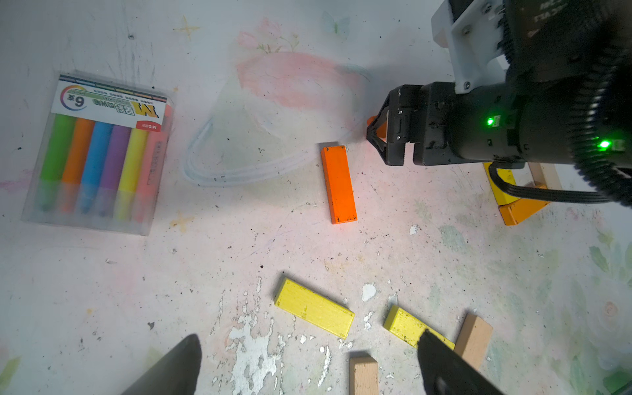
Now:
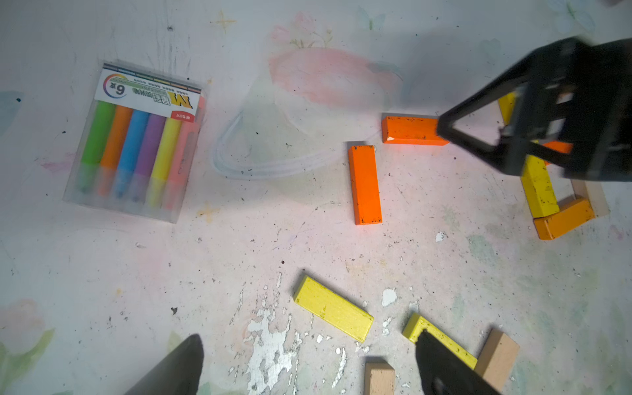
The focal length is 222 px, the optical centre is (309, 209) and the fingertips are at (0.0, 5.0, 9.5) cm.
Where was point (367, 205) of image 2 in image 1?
[342, 204]
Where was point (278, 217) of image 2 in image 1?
[255, 222]
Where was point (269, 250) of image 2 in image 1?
[247, 255]
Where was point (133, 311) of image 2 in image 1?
[106, 330]
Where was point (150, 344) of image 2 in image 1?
[127, 362]
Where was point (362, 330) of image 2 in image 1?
[344, 326]
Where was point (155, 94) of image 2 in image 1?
[118, 104]
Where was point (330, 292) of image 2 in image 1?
[310, 292]
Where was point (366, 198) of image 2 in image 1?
[341, 198]
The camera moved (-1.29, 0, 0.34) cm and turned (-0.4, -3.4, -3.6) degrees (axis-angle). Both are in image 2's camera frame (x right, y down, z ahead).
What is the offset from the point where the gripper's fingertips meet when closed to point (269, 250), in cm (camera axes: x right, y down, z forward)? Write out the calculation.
Match in image 1: (247, 255)
Lens distortion: small, but non-square pixels can throw off triangulation
Depth ≈ 25.1 cm
Right of the camera ≈ -4.6 cm
Down from the camera ≈ 4.3 cm
Offset = (right, down, depth) - fingertips = (-4.6, 4.3, 25.1) - (0.0, 5.0, 9.5) = (-4.6, -0.7, 15.6) cm
Would the fingertips close on that exact spot? no
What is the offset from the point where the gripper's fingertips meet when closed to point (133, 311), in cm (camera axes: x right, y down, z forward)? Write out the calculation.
Match in image 1: (106, 330)
Lens distortion: small
Without the rotation = (106, 330) rotated by (0.4, 3.4, 3.6) degrees = (123, 310)
Parallax in x = 123 - 133 = -10 px
Pixels from centre = 123 - 309 = -186 px
Depth = (focal length · move right - pixels from centre · move ahead) / parallax = (222 · (-1.29) - (-186) · 0.34) / (-10) = (-286.38 - (-63.24)) / (-10) = -223.14 / (-10) = 22.3 cm
Right of the camera ≈ -17.8 cm
Down from the camera ≈ 9.5 cm
Offset = (right, down, depth) - fingertips = (-17.8, 9.5, 22.3) - (0.0, 5.0, 9.5) = (-17.8, 4.5, 12.8) cm
Would the fingertips close on that exact spot? no
